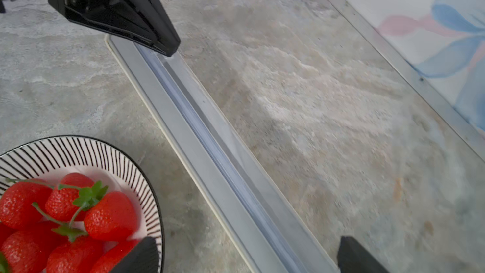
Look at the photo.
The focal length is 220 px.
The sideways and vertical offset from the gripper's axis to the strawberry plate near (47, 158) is 20.2 cm to the left and 3.8 cm down.
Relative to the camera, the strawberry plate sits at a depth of 21.6 cm.
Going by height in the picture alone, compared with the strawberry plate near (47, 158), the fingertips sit lower.
